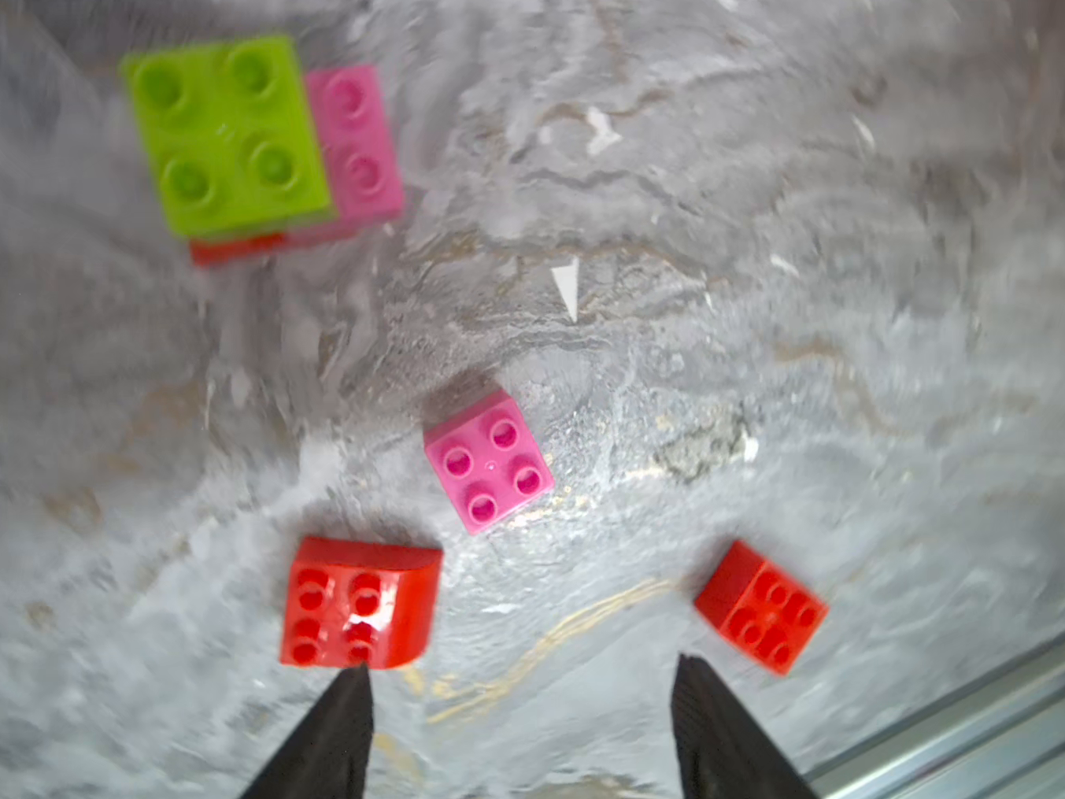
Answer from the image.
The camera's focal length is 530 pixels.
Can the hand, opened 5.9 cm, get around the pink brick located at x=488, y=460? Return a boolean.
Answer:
true
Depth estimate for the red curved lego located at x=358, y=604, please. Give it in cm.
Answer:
The depth is 15.9 cm.
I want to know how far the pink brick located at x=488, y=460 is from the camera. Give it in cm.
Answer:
I'd say 16.4 cm.
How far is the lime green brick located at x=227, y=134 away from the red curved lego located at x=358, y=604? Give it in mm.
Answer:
Close to 122 mm.
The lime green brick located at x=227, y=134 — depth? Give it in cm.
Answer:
It's 10.5 cm away.
